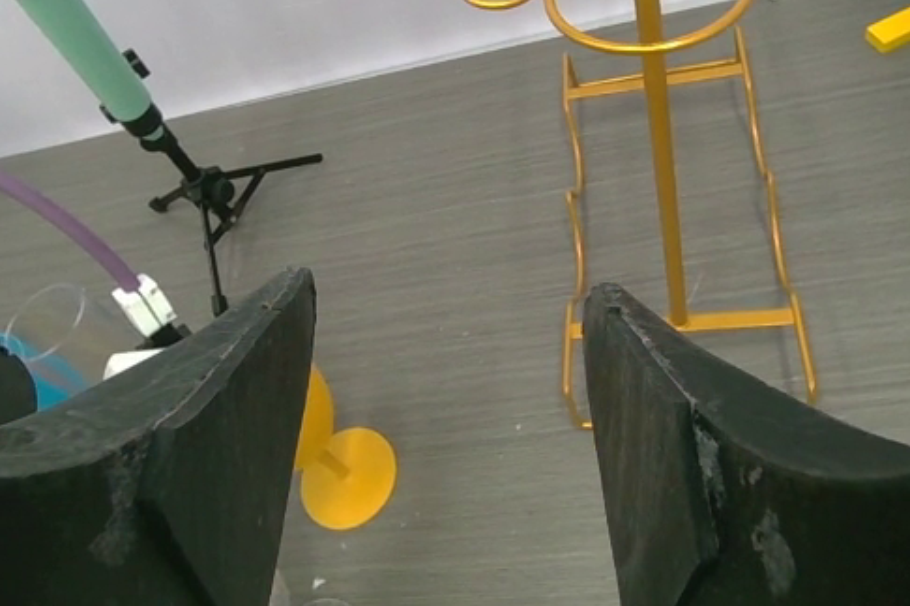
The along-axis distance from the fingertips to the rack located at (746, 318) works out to 20.4 cm.
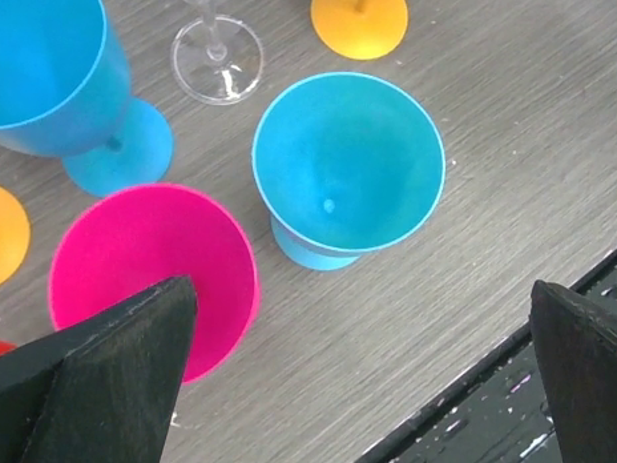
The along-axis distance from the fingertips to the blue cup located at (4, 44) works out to 17.5 cm.
